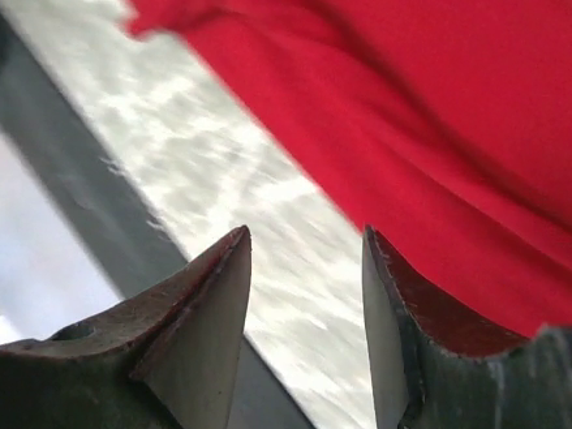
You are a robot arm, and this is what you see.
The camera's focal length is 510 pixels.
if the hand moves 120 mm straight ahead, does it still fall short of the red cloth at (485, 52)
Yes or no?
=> no
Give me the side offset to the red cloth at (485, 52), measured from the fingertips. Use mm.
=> 65 mm to the right
